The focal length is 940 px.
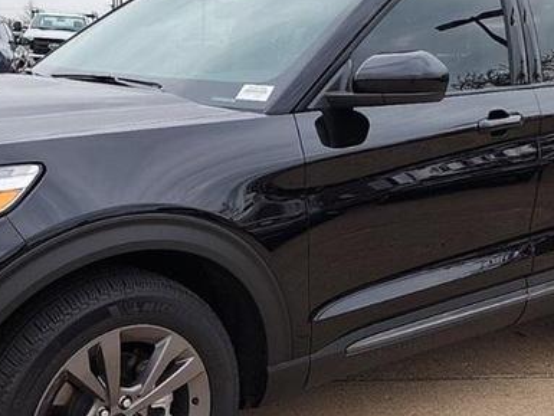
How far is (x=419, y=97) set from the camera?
282 centimetres

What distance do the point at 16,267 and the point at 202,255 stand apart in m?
0.53

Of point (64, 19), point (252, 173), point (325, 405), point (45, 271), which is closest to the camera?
point (45, 271)

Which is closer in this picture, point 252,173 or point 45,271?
point 45,271

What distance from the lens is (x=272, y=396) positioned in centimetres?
287

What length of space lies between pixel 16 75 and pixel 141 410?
1.61 meters

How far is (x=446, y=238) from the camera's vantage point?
3.23m

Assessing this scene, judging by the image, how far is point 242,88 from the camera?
292 centimetres

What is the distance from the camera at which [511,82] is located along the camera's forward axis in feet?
11.5

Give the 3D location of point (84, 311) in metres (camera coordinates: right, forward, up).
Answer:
(-0.48, 2.34, -0.26)

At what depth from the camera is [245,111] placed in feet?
9.15

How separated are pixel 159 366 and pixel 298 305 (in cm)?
52

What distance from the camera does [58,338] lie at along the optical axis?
2293 millimetres

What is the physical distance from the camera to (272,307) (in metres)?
2.75

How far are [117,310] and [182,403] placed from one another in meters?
0.38

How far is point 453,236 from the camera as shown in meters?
3.26

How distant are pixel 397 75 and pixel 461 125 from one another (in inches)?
23.1

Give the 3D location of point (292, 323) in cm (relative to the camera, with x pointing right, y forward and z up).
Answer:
(5, 282, -35)

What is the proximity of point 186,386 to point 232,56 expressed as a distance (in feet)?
3.75

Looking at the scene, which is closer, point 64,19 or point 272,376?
point 272,376

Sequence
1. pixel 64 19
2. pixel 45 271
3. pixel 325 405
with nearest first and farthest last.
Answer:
pixel 45 271 < pixel 325 405 < pixel 64 19

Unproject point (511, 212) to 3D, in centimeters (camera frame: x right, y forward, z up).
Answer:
(85, 345, -2)

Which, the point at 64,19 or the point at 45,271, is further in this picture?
the point at 64,19
